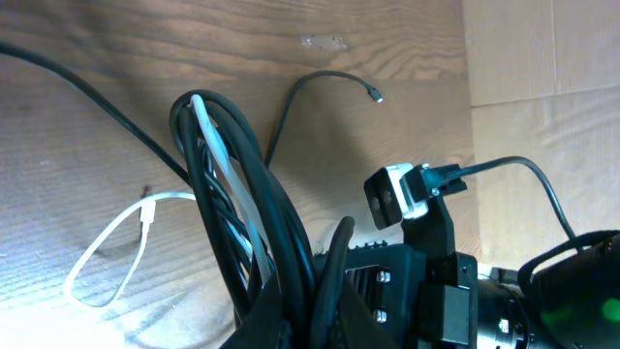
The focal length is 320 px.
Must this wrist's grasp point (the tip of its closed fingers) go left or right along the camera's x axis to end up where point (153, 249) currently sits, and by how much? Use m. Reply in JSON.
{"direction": "left", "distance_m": 0.129}

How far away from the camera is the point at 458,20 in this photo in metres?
0.725

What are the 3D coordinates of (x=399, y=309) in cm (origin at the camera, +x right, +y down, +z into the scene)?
(4.6, 7.2, 16.7)

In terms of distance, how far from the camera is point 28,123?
7.95 inches

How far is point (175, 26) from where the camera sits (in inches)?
10.58

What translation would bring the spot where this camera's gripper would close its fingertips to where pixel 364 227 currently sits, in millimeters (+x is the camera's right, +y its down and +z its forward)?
(77, 43, 362)

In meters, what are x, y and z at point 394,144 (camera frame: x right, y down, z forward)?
(0.136, -0.049, 0.520)

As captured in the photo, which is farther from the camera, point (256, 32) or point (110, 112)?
point (256, 32)

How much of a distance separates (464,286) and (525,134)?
70.1 centimetres

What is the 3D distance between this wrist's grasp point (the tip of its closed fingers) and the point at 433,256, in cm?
13.5

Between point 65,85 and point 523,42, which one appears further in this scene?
point 523,42

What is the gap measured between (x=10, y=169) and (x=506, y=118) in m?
0.849

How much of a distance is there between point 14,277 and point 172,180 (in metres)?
0.115

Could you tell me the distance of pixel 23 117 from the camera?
0.200 metres

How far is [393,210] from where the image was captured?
0.220 m

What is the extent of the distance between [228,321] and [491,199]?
731 mm

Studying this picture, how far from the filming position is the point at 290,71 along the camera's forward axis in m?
0.360

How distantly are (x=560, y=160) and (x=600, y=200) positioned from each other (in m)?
0.107

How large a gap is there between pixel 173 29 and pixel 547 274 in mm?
327

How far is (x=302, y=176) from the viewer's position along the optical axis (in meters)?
0.372

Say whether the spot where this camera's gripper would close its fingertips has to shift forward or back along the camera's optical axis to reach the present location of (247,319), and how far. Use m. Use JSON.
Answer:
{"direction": "back", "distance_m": 0.030}

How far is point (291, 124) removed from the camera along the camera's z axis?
0.359 m

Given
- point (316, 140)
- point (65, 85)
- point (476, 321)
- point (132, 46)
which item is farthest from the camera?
point (316, 140)

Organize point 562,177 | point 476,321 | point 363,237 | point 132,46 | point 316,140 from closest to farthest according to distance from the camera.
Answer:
point 476,321, point 132,46, point 316,140, point 363,237, point 562,177

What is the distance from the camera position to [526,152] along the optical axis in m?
0.721

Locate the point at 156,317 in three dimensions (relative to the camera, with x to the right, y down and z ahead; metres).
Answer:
(-0.128, 0.117, 0.256)

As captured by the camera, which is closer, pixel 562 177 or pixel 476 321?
pixel 476 321
